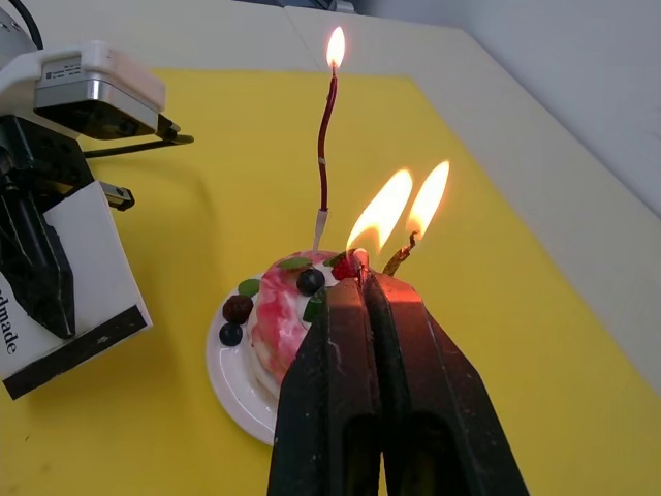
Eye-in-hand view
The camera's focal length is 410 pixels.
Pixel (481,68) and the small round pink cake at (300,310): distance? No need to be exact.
64 cm.

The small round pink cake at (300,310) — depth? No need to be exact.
19 cm.

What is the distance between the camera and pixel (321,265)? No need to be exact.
20 cm.

